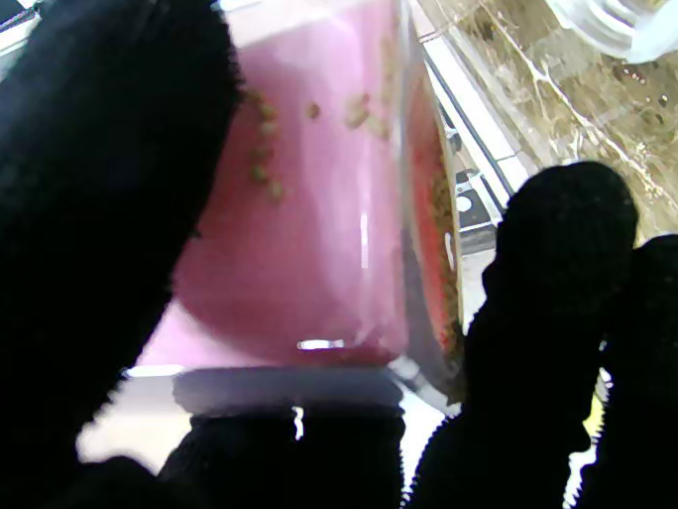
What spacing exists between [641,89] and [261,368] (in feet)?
0.94

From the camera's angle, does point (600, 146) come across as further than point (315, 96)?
Yes

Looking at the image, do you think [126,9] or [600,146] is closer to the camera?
[126,9]

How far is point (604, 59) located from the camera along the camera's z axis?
31.2 cm

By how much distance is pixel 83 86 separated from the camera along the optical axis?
56mm

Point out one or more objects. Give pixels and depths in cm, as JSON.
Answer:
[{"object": "container", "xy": [307, 179], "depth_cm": 8.2}]

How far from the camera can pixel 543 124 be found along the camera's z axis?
450 millimetres

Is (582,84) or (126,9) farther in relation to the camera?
(582,84)

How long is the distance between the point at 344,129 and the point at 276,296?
1.06 inches

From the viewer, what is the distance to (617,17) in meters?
0.12

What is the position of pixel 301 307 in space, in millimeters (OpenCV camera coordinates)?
(-6, 8, 82)

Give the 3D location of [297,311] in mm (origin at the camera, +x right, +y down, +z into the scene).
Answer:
(-6, 9, 82)

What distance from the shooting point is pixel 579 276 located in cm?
8.3

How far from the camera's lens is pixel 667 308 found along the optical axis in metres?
0.09

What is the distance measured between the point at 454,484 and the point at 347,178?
2.48 inches

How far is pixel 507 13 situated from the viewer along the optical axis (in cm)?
41.8

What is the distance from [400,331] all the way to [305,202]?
0.078 ft

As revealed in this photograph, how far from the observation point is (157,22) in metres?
0.06
